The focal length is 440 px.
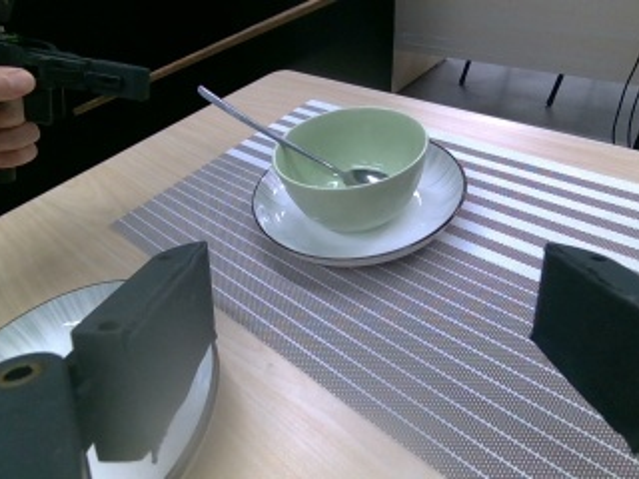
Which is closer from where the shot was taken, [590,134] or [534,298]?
[534,298]

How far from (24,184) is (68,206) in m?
0.899

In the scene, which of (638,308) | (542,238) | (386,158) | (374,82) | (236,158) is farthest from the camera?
(374,82)

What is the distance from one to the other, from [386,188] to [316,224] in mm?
91

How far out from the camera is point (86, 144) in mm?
1276

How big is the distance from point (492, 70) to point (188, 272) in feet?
7.424

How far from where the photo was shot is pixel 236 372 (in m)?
0.290

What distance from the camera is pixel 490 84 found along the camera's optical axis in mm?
1927

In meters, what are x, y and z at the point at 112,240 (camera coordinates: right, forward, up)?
(-0.198, 0.422, -0.001)

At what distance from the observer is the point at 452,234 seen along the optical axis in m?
0.350

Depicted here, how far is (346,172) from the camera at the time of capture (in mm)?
370

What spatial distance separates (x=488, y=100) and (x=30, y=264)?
1.831 metres

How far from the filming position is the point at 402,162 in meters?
0.371

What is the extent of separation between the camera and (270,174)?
40.5cm

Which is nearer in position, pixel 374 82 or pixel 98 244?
pixel 98 244

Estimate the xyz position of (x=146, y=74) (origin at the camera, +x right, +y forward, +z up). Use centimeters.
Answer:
(-13.3, 33.8, 12.7)

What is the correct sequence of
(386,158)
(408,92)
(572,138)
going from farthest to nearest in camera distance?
(408,92) → (572,138) → (386,158)

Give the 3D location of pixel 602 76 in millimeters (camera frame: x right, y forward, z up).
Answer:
(884, 1312, 509)

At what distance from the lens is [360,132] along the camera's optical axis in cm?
38.7

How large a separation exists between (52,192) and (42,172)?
2.828 feet

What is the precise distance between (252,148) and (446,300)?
0.302 m

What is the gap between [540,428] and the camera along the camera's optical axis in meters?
0.231

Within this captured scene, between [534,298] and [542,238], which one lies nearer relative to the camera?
[534,298]
